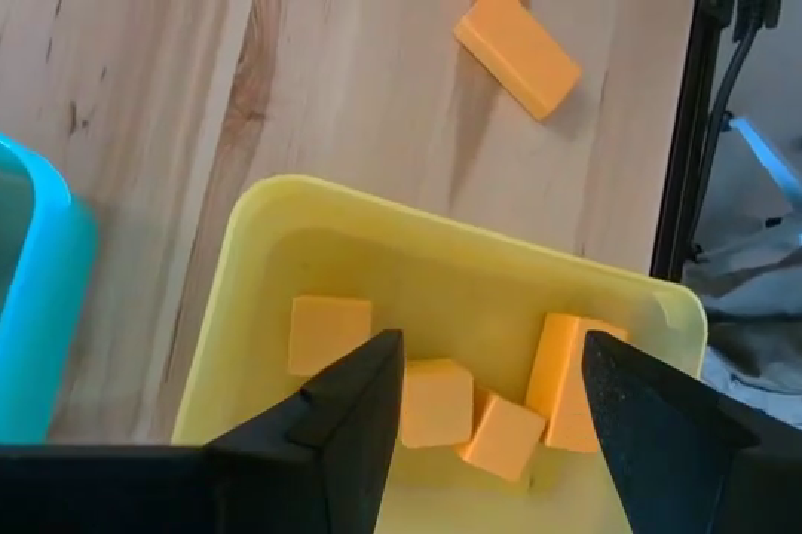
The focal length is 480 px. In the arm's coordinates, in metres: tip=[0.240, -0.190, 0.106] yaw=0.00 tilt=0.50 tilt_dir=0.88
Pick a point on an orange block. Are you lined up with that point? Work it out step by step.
Orange block: pixel (440, 380)
Where the gripper would land: (395, 319)
Gap right in the image ≈ 0.014 m
Gap up in the image ≈ -0.024 m
Image right, in the arm's axes = (cos(yaw), sin(yaw)) = (cos(0.00), sin(0.00)) = (1.000, 0.000)
Image up, in the arm's axes = (-sin(yaw), cos(yaw)) = (0.000, 1.000)
Move = gap right · image right + gap up · image up = 0.014 · (1.000, 0.000) + (-0.024) · (0.000, 1.000) = (0.014, -0.024) m
Goal = tip + move = (0.240, -0.190) + (0.014, -0.024) = (0.254, -0.214) m
Distance to move = √(0.014² + (-0.024)²) = 0.028 m
Lined up (within 0.02 m)? 0.028 ≥ 0.02, so no
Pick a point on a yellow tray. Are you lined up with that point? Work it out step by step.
Yellow tray: pixel (462, 287)
Where the gripper would land: (395, 319)
Gap right in the image ≈ 0.033 m
Gap up in the image ≈ 0.015 m
Image right, in the arm's axes = (cos(yaw), sin(yaw)) = (cos(0.00), sin(0.00)) = (1.000, 0.000)
Image up, in the arm's axes = (-sin(yaw), cos(yaw)) = (0.000, 1.000)
Move = gap right · image right + gap up · image up = 0.033 · (1.000, 0.000) + 0.015 · (0.000, 1.000) = (0.033, 0.015) m
Goal = tip + move = (0.240, -0.190) + (0.033, 0.015) = (0.273, -0.175) m
Distance to move = √(0.033² + 0.015²) = 0.036 m
Lined up (within 0.02 m)? 0.036 ≥ 0.02, so no
